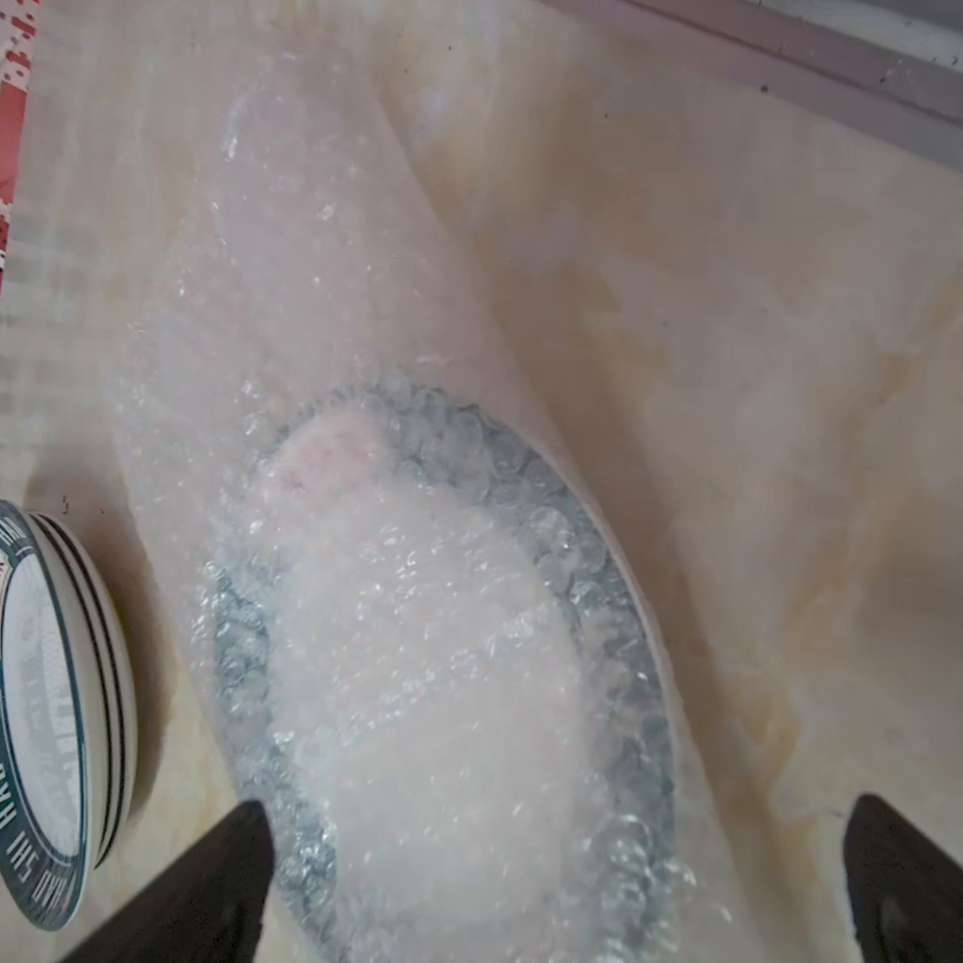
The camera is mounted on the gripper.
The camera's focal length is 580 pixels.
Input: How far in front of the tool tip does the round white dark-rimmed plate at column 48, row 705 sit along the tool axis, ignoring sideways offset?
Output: Around 184 mm to go.
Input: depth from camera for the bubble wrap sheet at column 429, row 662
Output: Looks like 164 mm.
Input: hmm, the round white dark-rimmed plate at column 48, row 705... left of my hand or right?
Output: That's left.
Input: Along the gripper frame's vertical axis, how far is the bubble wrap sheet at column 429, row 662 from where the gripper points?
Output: Go 21 mm down.
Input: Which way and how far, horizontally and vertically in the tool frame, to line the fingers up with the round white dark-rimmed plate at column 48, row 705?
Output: Shift 283 mm left and 151 mm down.
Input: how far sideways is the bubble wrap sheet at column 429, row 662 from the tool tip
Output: About 33 mm left.
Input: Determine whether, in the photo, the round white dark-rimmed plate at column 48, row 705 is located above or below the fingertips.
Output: In the photo, the round white dark-rimmed plate at column 48, row 705 is above the fingertips.
